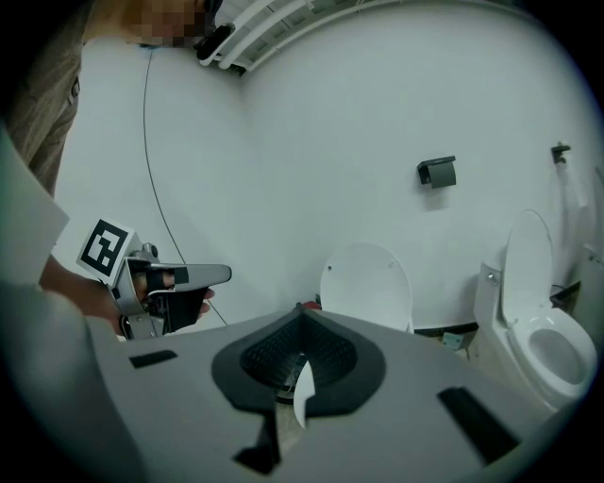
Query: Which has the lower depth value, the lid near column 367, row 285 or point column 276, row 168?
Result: lid near column 367, row 285
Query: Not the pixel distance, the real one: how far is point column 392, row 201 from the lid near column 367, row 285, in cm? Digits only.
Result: 47.8
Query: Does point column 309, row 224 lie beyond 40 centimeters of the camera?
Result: Yes
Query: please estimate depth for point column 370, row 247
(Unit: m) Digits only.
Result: 0.507
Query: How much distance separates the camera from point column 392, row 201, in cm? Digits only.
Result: 67.2
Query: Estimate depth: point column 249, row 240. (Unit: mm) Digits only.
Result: 940
